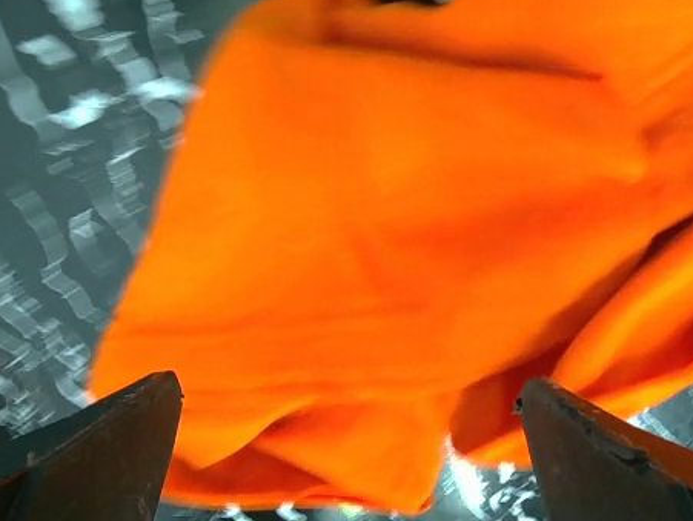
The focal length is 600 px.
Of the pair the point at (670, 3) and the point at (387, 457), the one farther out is the point at (387, 457).
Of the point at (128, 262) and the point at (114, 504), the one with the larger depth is the point at (128, 262).
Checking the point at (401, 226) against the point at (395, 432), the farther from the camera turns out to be the point at (395, 432).
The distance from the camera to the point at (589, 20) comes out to 6.3 inches.
